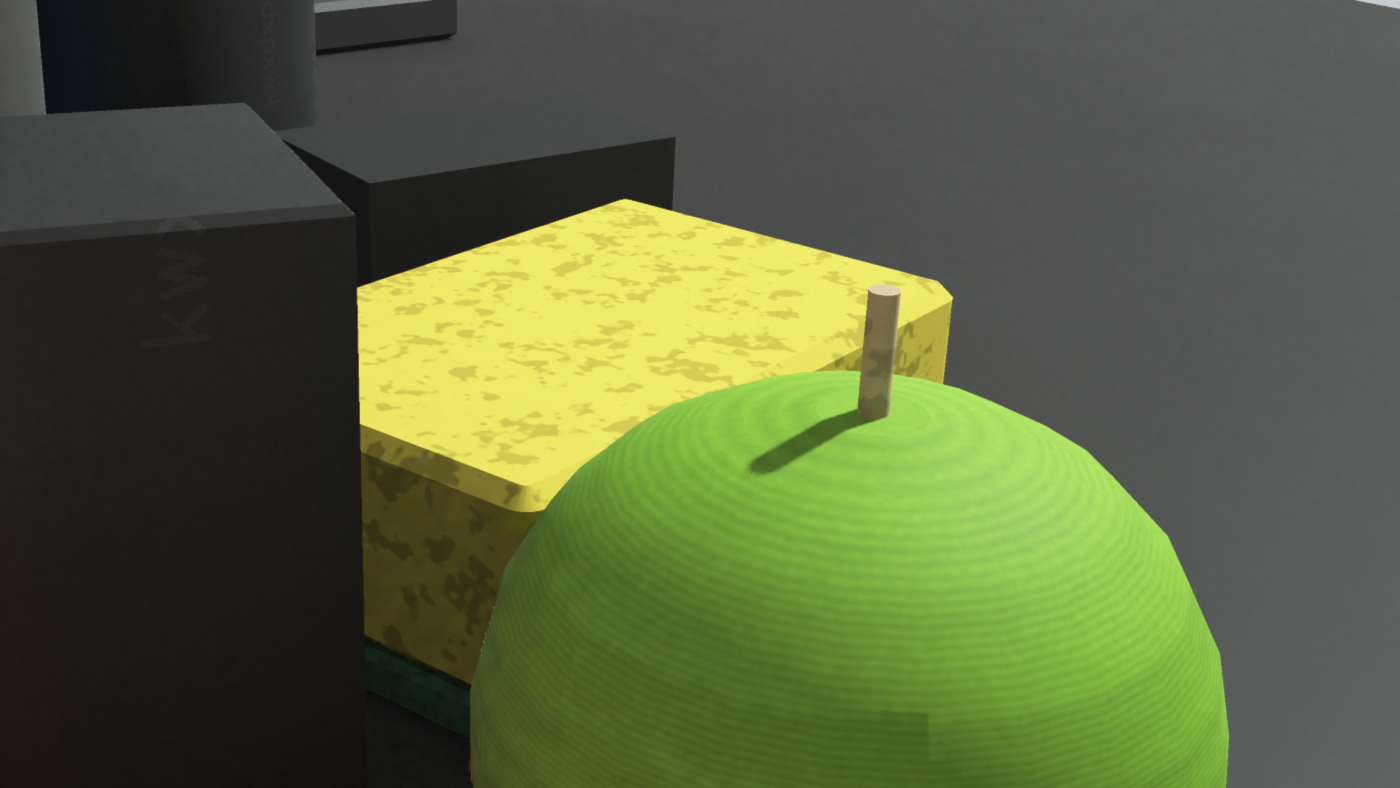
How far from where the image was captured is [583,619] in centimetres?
13.5

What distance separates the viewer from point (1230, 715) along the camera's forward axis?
0.214m

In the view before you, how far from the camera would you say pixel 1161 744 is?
0.133 meters

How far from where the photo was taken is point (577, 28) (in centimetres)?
55.2

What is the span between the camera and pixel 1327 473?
27.9 centimetres

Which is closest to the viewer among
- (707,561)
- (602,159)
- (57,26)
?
(707,561)

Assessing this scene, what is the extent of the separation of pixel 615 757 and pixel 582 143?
19.2 cm

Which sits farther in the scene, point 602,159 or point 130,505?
point 602,159

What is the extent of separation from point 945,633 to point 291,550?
5.3cm

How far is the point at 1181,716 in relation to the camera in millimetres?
135

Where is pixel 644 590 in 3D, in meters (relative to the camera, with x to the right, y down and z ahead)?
(-0.004, 0.014, 0.133)

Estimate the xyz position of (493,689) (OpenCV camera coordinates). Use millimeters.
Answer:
(-16, 23, 143)

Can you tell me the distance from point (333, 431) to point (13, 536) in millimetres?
25

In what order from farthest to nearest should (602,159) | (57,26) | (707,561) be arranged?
(57,26)
(602,159)
(707,561)

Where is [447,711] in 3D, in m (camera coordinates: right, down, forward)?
(-0.027, 0.034, 0.201)

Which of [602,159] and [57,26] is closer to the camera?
[602,159]

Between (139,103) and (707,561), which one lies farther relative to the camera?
(139,103)

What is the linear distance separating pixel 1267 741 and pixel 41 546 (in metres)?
0.137

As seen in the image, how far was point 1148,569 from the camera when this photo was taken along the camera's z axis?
0.140m

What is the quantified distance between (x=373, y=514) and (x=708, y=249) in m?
0.079

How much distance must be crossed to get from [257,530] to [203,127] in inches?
1.42

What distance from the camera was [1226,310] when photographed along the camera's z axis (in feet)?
1.136

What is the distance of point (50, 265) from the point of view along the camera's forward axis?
0.130 meters
